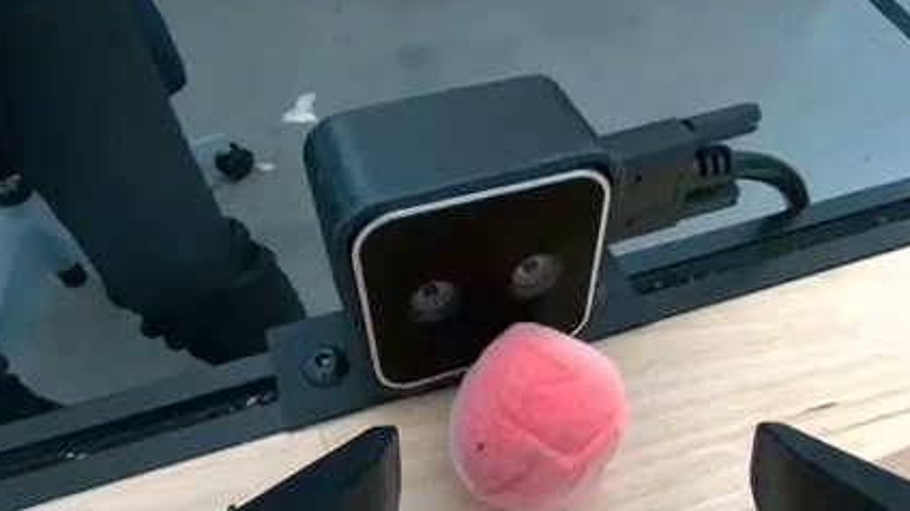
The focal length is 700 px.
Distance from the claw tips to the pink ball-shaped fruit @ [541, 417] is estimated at 0.8 cm.
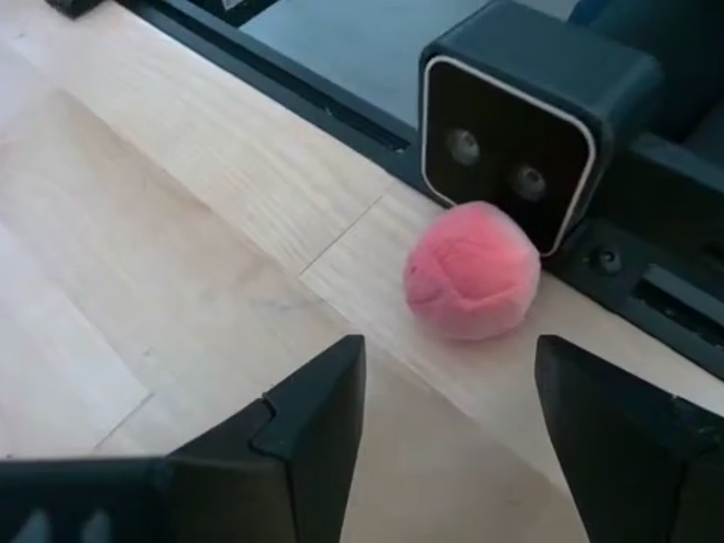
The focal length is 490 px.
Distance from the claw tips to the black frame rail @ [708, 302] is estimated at 6.8 cm.
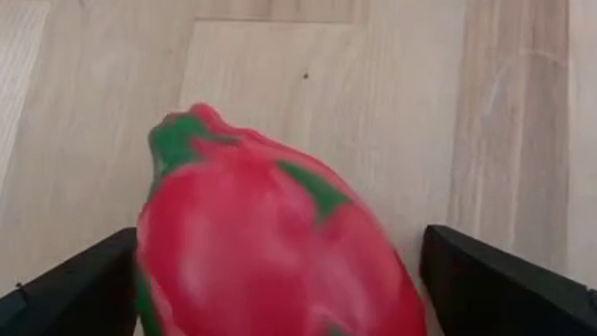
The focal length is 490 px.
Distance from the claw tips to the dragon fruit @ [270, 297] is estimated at 3.8 cm.
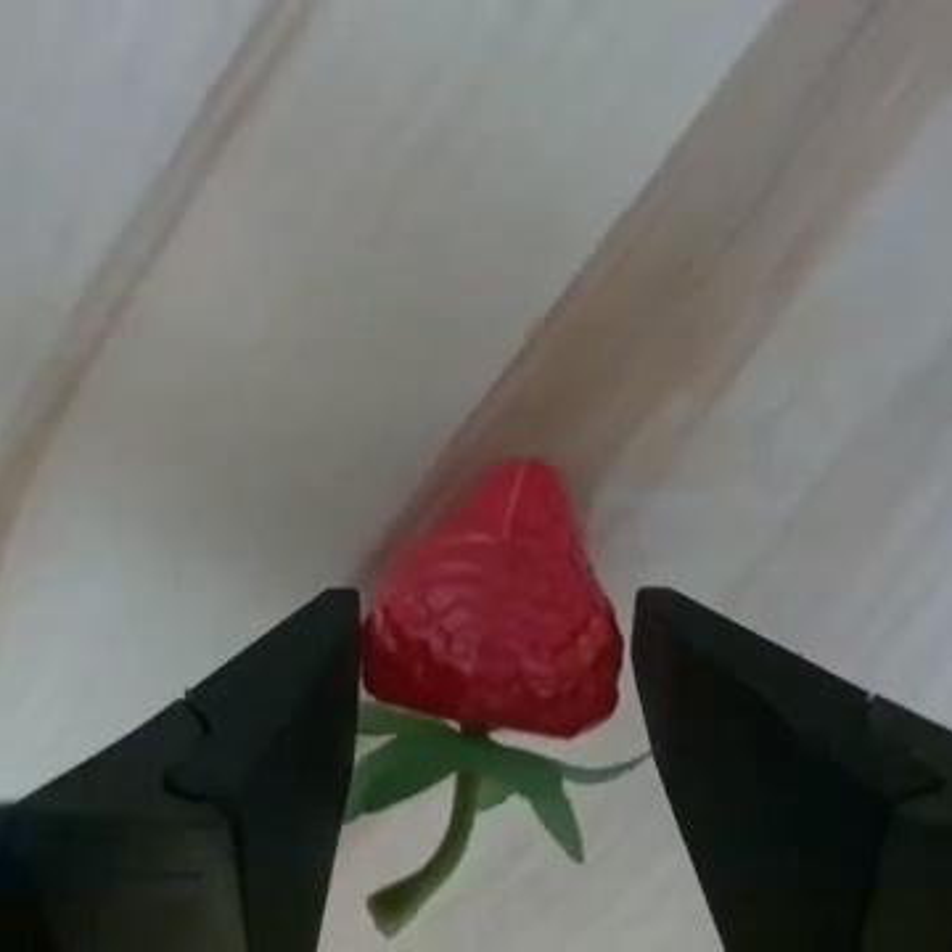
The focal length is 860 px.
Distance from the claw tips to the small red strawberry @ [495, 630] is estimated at 1.7 cm.
